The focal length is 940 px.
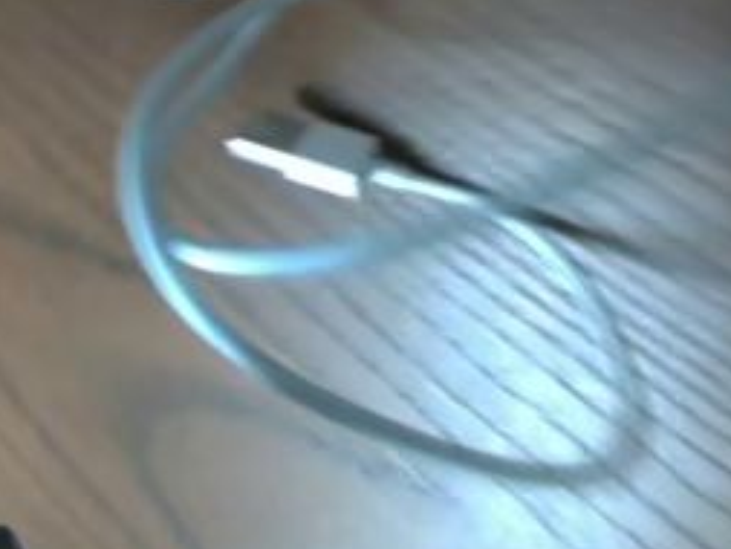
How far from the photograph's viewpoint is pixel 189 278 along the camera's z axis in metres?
0.220

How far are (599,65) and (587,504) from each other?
3.24 inches

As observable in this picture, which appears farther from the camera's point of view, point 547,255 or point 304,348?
point 304,348

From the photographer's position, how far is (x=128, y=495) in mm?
254

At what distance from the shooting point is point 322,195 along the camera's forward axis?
193 millimetres

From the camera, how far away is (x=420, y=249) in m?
0.184

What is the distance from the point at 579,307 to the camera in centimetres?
16.9

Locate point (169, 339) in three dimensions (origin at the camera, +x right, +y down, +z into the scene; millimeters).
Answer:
(-47, 16, 229)

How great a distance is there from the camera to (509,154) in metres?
0.168

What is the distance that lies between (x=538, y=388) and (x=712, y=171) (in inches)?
2.07

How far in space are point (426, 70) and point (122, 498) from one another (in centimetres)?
14.9

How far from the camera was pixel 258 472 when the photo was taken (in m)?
0.225

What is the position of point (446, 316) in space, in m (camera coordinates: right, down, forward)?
(0.016, 0.008, 0.185)

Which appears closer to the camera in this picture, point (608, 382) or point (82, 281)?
point (608, 382)

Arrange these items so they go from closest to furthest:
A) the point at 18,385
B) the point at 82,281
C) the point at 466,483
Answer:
the point at 466,483, the point at 82,281, the point at 18,385

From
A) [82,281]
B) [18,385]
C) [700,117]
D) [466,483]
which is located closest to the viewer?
[700,117]

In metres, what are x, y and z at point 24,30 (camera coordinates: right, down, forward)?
(-0.082, -0.059, 0.228)

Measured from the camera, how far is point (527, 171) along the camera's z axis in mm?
167

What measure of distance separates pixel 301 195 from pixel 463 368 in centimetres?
4.9

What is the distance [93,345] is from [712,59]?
0.168m

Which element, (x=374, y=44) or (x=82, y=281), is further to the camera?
(x=82, y=281)

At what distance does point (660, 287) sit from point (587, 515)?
0.049 metres

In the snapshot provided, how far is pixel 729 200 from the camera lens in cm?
15.0
